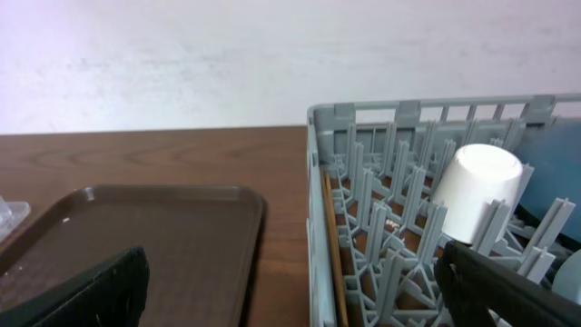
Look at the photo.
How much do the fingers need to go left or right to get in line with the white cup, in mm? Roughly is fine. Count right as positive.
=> 177
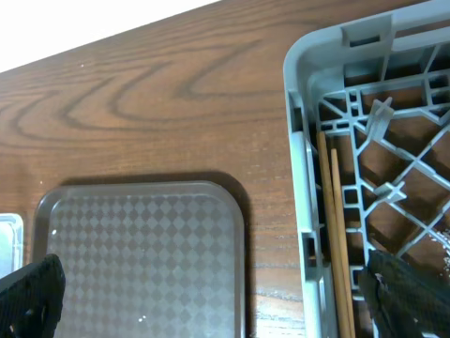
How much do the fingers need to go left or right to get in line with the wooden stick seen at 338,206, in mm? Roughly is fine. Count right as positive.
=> 111
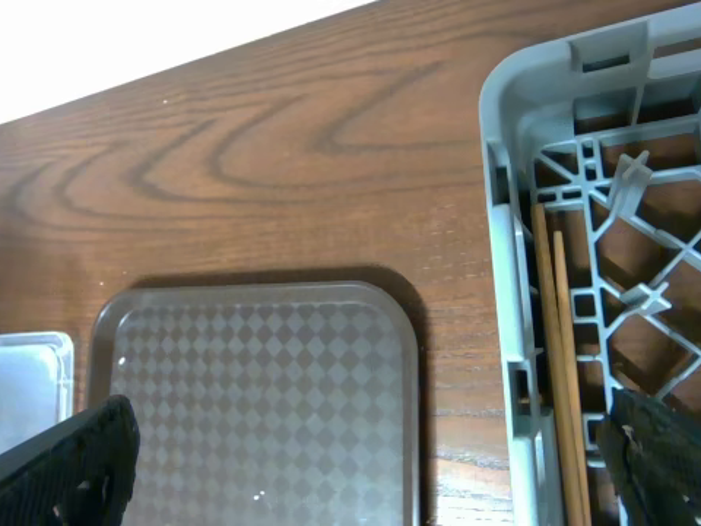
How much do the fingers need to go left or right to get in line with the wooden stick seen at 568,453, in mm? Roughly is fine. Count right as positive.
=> 108
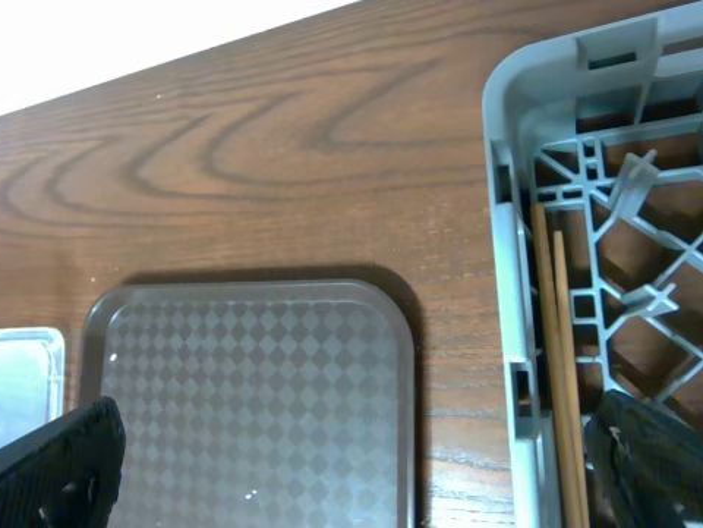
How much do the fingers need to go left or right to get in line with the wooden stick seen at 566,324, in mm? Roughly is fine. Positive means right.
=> 117
